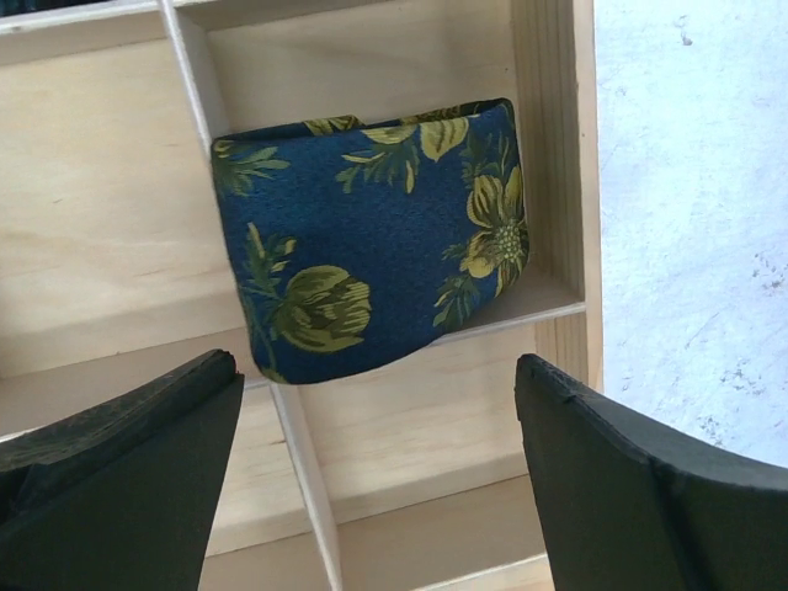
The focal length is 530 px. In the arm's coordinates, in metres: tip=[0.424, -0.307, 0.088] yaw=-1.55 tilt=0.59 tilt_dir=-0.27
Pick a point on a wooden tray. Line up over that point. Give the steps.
Wooden tray: pixel (56, 288)
Spot straight below the gripper: (373, 362)
Offset right in the image ≈ -0.108 m
Offset up in the image ≈ 0.005 m
Image right, in the arm's axes = (cos(yaw), sin(yaw)) = (cos(-1.55), sin(-1.55)) = (0.021, -1.000)
Image up, in the arm's axes = (-sin(yaw), cos(yaw)) = (1.000, 0.021)
Move = offset right · image right + offset up · image up = -0.108 · (0.021, -1.000) + 0.005 · (1.000, 0.021) = (0.003, 0.108) m
Target = tip + move = (0.424, -0.307) + (0.003, 0.108) = (0.427, -0.199) m
Length of the move = √(0.003² + 0.108²) = 0.108 m
Lined up before moving (within 0.02 m)? 0.108 ≥ 0.02, so no
